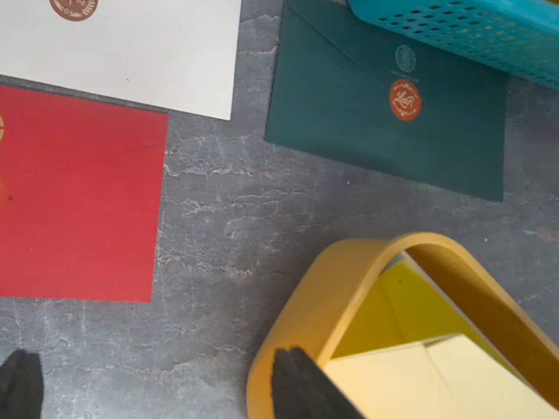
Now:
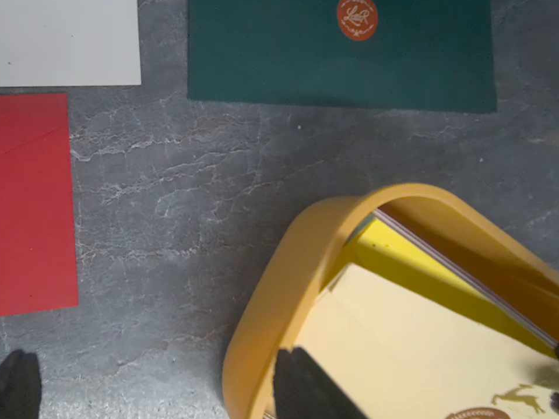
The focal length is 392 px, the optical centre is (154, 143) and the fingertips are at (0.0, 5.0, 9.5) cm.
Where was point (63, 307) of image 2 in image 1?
[136, 301]
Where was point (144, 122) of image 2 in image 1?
[226, 152]
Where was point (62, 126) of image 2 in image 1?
[160, 142]
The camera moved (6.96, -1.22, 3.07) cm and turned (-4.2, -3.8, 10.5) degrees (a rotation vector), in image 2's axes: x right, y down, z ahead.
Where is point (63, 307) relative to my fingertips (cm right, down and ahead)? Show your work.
Same point in image 1: (136, 301)
Lens distortion: small
Corrected for the turn = (136, 301) rotated by (4.2, 3.8, -10.5) degrees = (188, 267)
Shift in x = 188 - 63 = 125 px
Pixels from centre = 188 - 154 = 34 px
Depth = (focal length × move right - pixels from centre × move ahead) / shift = (392 × 6.96 - 34 × 3.07) / 125 = (2728.32 - 104.38) / 125 = 2623.94 / 125 = 21.0 cm
Right of the camera ≈ -4.9 cm
Down from the camera ≈ 8.2 cm
From the fingertips = (right, down, depth) - fingertips = (-4.9, 8.2, 21.0) - (0.0, 5.0, 9.5) = (-4.9, 3.2, 11.5) cm
Between the fingers? no
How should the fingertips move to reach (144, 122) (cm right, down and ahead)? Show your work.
Same point in image 1: (226, 152)
Lens distortion: small
Corrected for the turn = (226, 152) rotated by (4.2, 3.8, -10.5) degrees = (251, 107)
Shift in x = 251 - 144 = 107 px
Pixels from centre = 251 - 154 = 97 px
Depth = (focal length × move right - pixels from centre × move ahead) / shift = (392 × 6.96 - 97 × 3.07) / 107 = (2728.32 - 297.79) / 107 = 2430.53 / 107 = 22.7 cm
Right of the camera = (x - centre x) × depth / focal length = (144 - 154) × 22.7 / 392 = -0.6 cm
Down from the camera = (y - centre y) × depth / focal length = (122 - 143) × 22.7 / 392 = -1.2 cm
From the fingertips = (right, down, depth) - fingertips = (-0.6, -1.2, 22.7) - (0.0, 5.0, 9.5) = (-0.6, -6.2, 13.2) cm
Between the fingers? no
